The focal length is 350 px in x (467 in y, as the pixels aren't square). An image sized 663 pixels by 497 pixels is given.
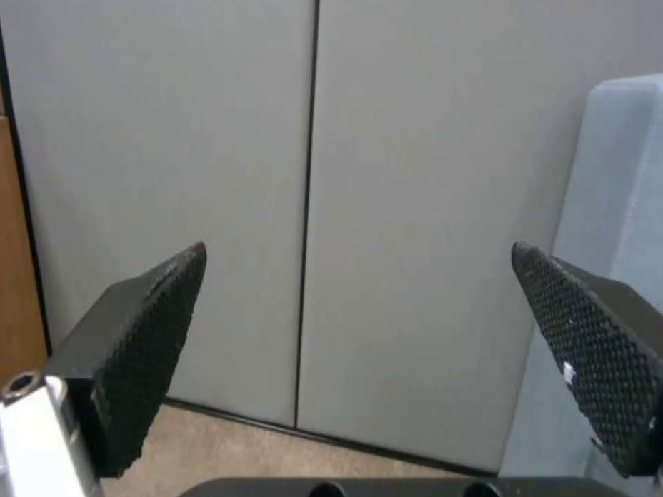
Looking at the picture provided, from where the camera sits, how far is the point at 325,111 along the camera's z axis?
0.516m

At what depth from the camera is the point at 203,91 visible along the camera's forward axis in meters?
0.537

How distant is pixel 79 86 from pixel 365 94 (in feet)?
1.545

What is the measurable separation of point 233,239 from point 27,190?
1.337 ft

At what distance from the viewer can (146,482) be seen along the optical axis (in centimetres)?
59.5

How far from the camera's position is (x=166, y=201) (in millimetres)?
606

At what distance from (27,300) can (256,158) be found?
52.7cm

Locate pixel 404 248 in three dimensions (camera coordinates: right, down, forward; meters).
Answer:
(0.117, -0.001, 0.559)

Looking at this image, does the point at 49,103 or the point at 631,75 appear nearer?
the point at 631,75

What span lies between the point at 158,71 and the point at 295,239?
292mm

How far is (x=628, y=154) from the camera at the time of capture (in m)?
0.398

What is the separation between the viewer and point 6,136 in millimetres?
603

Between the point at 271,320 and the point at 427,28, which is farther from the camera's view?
the point at 271,320

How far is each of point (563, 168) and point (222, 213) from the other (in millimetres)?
523

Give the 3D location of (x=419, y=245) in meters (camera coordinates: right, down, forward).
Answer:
(0.139, -0.004, 0.553)

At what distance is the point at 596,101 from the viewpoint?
0.450m

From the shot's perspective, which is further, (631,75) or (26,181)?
(26,181)

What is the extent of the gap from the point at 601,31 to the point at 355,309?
0.444m

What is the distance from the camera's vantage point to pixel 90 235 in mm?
651

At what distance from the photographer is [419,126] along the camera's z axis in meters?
0.499

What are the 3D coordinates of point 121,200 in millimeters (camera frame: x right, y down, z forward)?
(-379, -65, 618)
